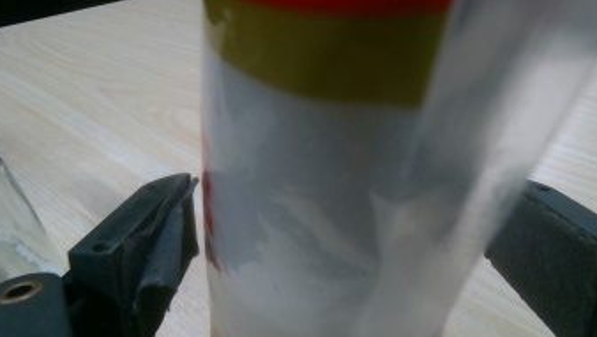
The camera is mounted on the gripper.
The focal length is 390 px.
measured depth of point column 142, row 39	44 centimetres
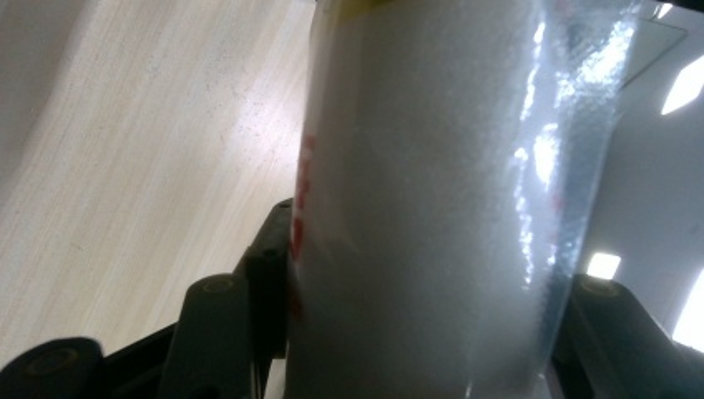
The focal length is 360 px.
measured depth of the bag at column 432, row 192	6 centimetres
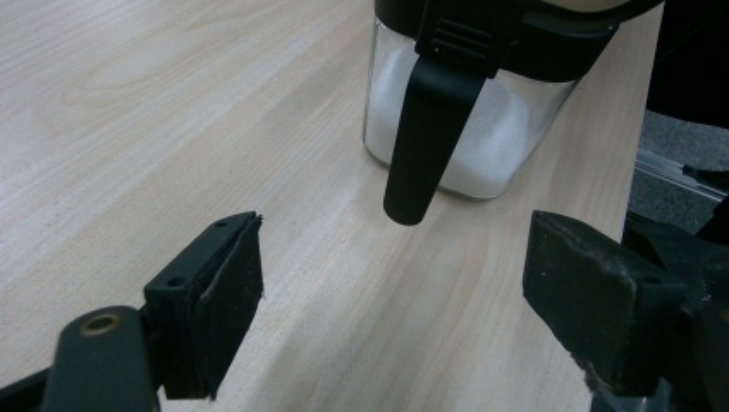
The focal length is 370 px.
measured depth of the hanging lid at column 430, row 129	11 centimetres
